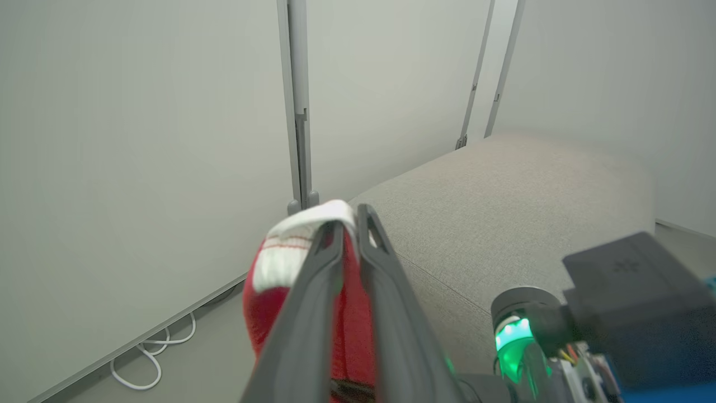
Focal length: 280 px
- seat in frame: true
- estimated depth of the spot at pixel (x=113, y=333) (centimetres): 55
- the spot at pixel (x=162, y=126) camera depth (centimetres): 50
